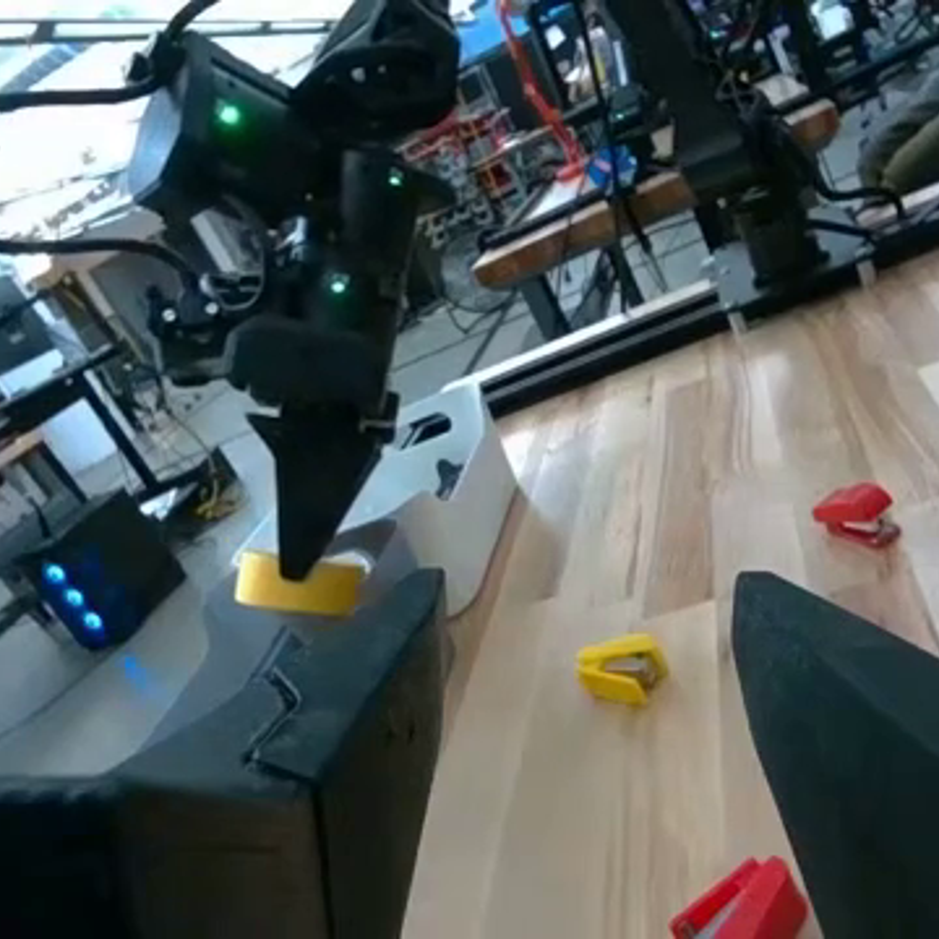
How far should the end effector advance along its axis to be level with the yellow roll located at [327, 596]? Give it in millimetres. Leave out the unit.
278
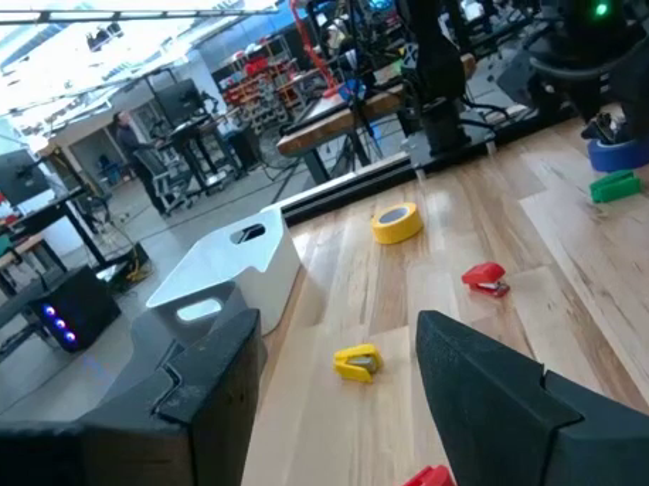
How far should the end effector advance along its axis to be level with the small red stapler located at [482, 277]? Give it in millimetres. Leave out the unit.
276
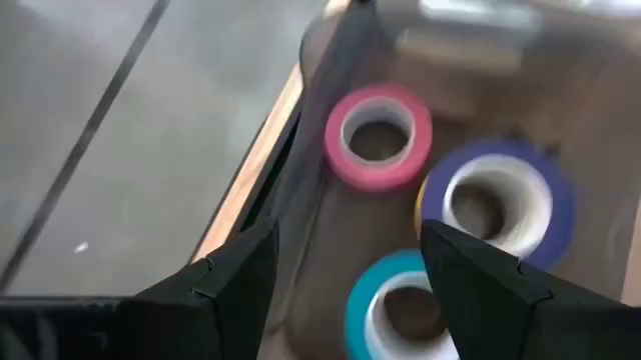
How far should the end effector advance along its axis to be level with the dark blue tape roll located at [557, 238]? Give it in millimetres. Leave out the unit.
20
